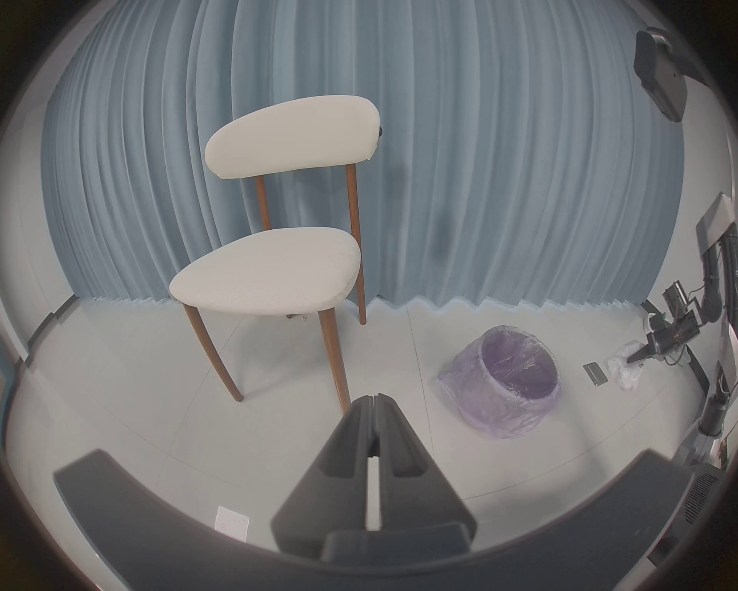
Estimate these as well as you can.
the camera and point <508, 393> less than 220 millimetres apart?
No.
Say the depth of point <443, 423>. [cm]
Around 51 centimetres.
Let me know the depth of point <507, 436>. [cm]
Around 37 centimetres.
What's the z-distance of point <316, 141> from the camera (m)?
Around 0.40 metres.
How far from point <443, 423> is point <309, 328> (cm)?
Around 62 centimetres.
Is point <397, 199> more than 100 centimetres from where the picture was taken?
No.
